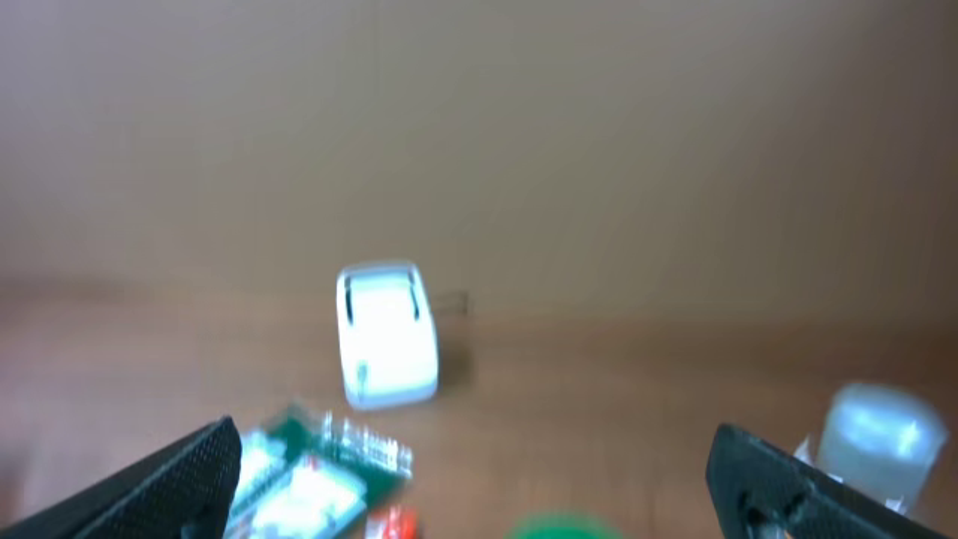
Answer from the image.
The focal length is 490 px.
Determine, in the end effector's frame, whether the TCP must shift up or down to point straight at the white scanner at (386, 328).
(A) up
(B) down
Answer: B
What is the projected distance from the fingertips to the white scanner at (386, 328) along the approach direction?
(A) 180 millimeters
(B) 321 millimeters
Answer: B
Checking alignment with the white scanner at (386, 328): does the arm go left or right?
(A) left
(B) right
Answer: A
